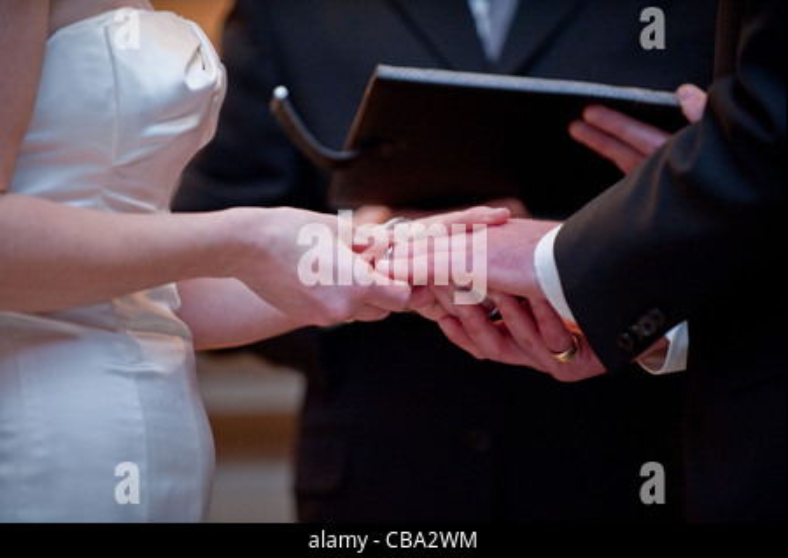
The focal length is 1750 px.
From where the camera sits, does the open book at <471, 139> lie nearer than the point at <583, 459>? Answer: yes
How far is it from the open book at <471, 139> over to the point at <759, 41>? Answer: 38 cm
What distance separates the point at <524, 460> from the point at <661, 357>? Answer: 31 cm or so.
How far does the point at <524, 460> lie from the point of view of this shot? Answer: About 189 cm.
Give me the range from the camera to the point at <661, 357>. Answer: The point at <661, 357> sits about 162 cm away.
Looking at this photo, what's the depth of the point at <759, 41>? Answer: 131 cm.
